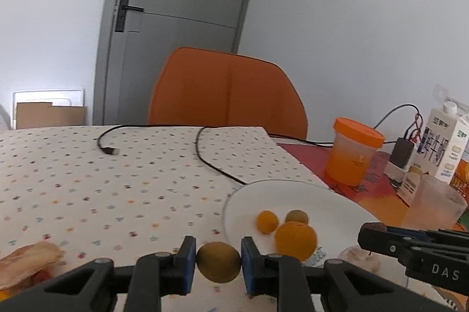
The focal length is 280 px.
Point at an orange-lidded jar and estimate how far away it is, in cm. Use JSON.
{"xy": [357, 142], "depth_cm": 43.4}
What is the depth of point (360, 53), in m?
0.872
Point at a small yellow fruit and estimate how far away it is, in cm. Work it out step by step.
Position in the image: (267, 221)
Opposite edges: (258, 230), (274, 214)
Apparent size = √((274 − 258)² + (230 − 214)²) = 23 px
Real size ≈ 2.4 cm
Depth = focal length × real size / apparent size = 280 × 2.4 / 23 = 29.2 cm
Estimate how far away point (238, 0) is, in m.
1.503
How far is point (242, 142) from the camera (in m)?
0.537
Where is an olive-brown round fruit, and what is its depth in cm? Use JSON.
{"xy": [217, 258], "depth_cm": 13.2}
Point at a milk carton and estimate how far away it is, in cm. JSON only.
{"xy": [445, 135], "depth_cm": 36.9}
